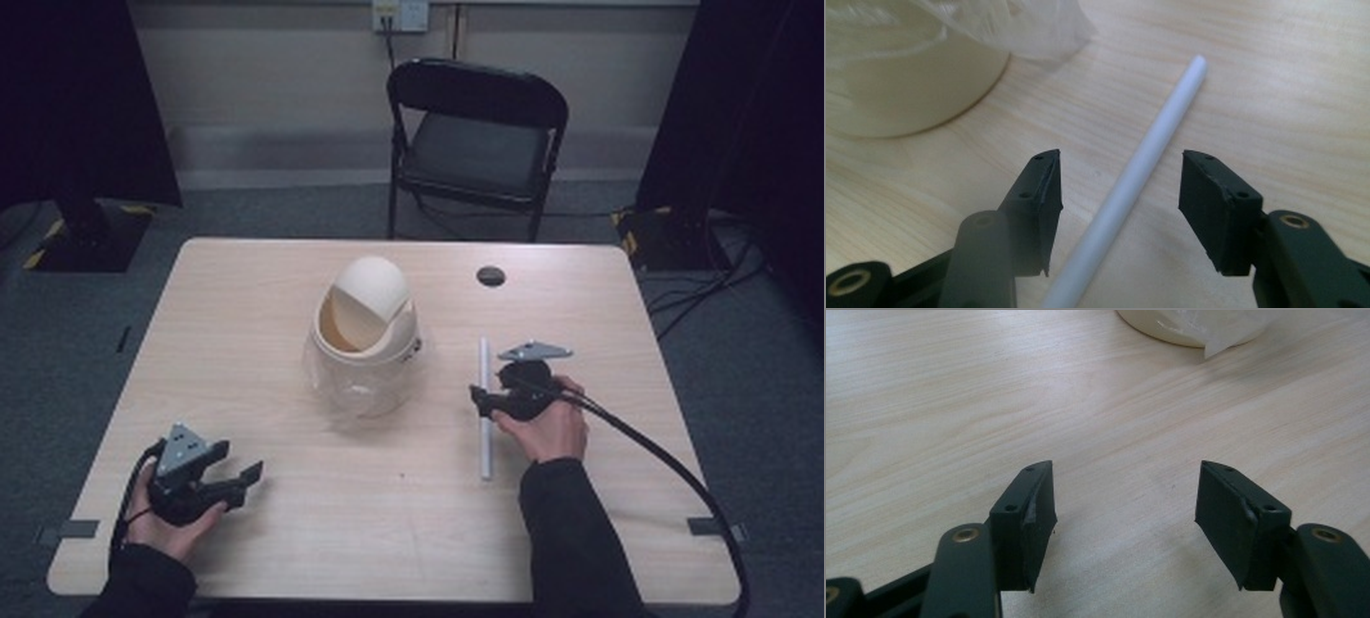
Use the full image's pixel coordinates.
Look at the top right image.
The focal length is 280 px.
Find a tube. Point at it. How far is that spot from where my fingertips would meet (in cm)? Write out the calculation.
Where the fingertips would meet: pixel (1119, 169), depth ≈ 11.2 cm
Tube: pixel (1146, 150), depth ≈ 14.3 cm
Ahead = object depth - fingertip depth = 14.3 - 11.2 = 3.1 cm
Right of the fingertips ≈ 1.7 cm
Down from the fingertips ≈ -0.8 cm
Straight-line distance = √(ahead² + right² + down²) = √(3.1² + 1.7² + (-0.8)²) = 3.6 cm
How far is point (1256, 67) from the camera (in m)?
0.177
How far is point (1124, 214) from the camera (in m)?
0.130
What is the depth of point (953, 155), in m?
0.154
